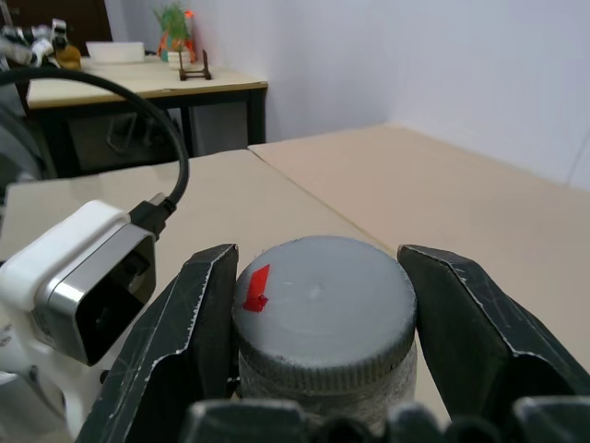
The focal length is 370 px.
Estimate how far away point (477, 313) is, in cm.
6.4
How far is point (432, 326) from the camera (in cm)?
8.2
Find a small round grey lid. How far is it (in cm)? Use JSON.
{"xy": [324, 305], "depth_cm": 8.5}
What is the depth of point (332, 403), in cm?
7.6
